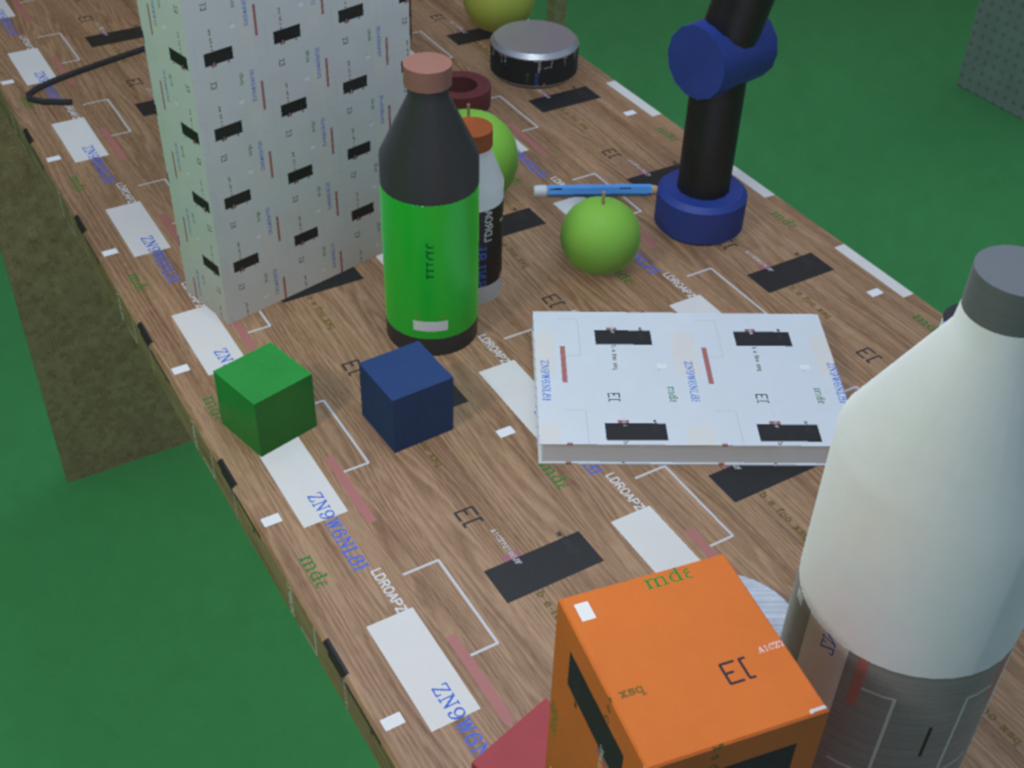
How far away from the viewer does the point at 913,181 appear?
2.544m

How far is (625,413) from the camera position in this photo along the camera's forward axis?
0.786 m

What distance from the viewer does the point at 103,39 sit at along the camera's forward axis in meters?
1.226

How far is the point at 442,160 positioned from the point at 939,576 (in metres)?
0.435

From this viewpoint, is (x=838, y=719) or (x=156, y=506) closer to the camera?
(x=838, y=719)

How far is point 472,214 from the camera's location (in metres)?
0.799

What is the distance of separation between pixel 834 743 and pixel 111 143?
81.9 cm

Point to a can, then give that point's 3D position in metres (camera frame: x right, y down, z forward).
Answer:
[534, 54], at (0.021, -0.306, 1.145)

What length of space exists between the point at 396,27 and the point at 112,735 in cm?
100.7

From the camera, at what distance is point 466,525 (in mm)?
731

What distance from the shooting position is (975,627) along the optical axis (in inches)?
17.56

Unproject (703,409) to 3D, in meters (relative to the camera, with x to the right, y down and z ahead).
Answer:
(0.123, 0.016, 0.791)

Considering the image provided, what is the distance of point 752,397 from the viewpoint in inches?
31.56

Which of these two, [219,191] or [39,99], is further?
[39,99]

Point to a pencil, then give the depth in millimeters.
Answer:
(593,190), 1014 millimeters

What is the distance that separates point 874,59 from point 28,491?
86.40 inches

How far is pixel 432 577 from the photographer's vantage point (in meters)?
0.700

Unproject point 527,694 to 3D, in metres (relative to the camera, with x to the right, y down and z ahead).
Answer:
(0.008, 0.161, 0.640)

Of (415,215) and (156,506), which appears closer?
(415,215)
